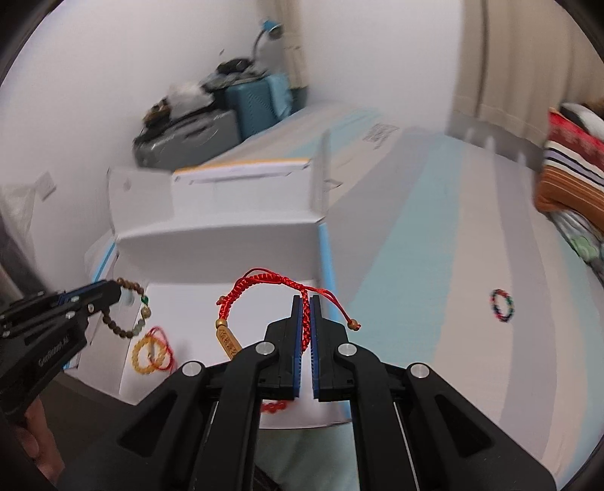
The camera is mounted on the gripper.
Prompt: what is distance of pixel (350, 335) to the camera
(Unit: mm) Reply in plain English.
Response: Relative to the camera, pixel (350, 335) sits at a depth of 306 mm.

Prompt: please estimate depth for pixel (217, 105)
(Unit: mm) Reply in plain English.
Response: Measured from the camera, pixel (217, 105) is 890 mm away.

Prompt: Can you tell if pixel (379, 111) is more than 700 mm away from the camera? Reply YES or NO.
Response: YES

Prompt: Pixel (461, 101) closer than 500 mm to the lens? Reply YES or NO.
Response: NO

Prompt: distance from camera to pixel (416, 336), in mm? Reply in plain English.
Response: Seen from the camera, pixel (416, 336) lies at a depth of 295 mm.

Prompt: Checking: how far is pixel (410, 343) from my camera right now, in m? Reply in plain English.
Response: In this image, the depth of pixel (410, 343) is roughly 0.288 m.

